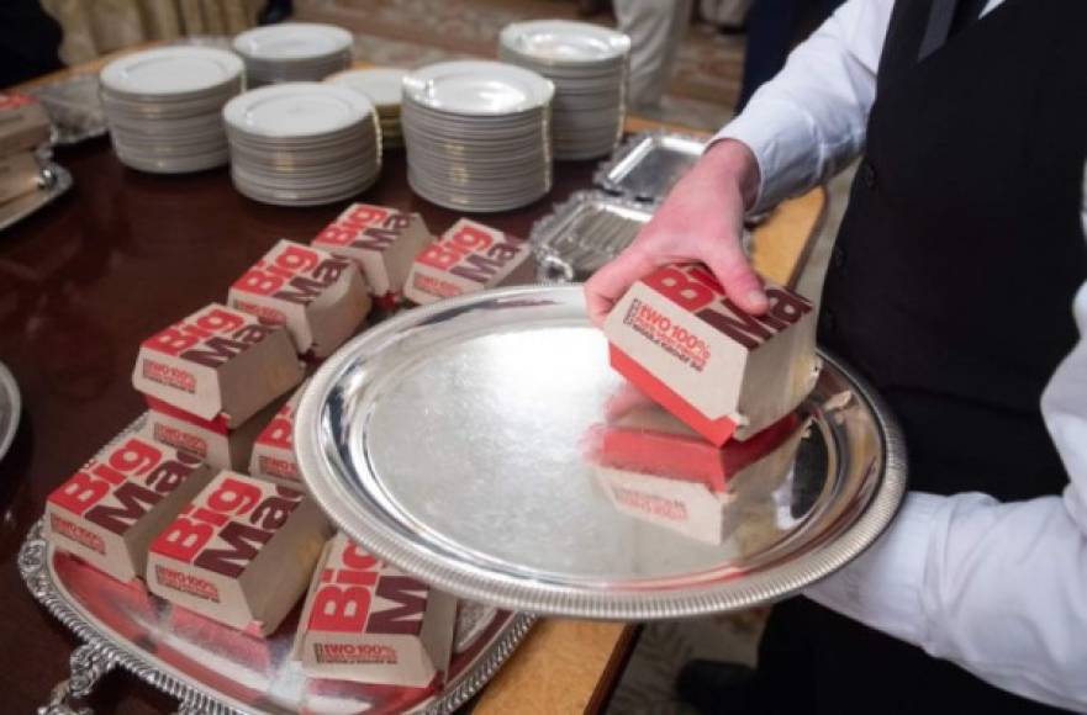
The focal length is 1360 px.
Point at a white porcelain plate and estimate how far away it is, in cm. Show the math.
Location: (296, 110)
Endpoints: (223, 114), (373, 106)
Size in the image = √((373 - 223)² + (114 - 106)²) = 150 px
Physical size ≈ 16.8 cm
Distance = focal length × physical size / size in the image = 1360 × 16.8 / 150 = 152.3 cm
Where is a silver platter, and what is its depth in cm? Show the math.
Location: (527, 483)
Endpoints: (300, 414), (882, 528)
Size in the image = √((882 - 300)² + (528 - 414)²) = 593 px
Physical size ≈ 41.0 cm
Distance = focal length × physical size / size in the image = 1360 × 41.0 / 593 = 94.0 cm
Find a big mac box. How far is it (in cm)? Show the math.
Location: (715, 351)
Endpoints: (608, 317), (813, 386)
Size in the image = √((813 - 608)² + (386 - 317)²) = 216 px
Physical size ≈ 15.1 cm
Distance = focal length × physical size / size in the image = 1360 × 15.1 / 216 = 95.1 cm
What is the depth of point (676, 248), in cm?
101.4
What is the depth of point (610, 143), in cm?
168.0
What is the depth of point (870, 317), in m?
1.067
